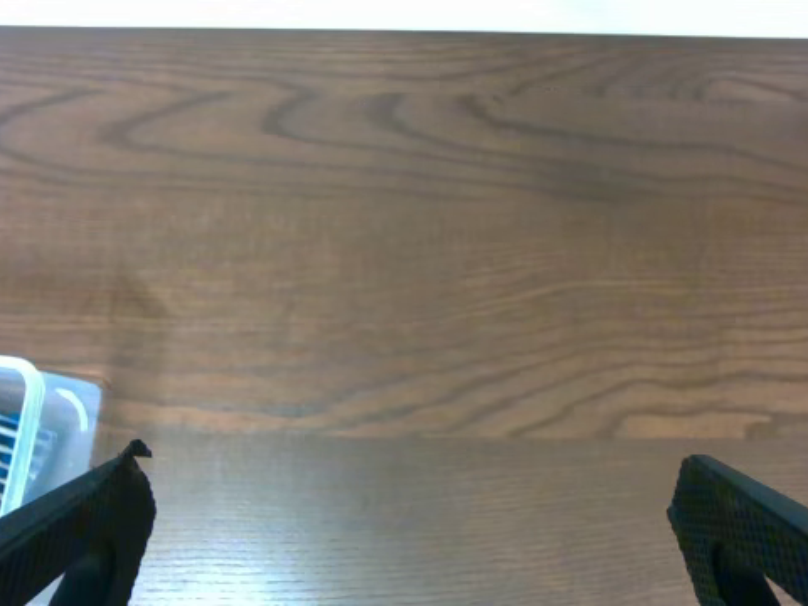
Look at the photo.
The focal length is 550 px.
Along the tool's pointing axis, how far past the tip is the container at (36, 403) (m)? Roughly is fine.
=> The container at (36, 403) is 0.20 m ahead.
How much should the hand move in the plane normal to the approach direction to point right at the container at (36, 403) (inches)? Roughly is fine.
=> Shift 9 in left and 5 in down.
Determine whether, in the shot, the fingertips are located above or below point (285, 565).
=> In the shot, the fingertips are above point (285, 565).
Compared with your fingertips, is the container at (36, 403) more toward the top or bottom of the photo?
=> The container at (36, 403) is closer to the top edge than the fingertips.
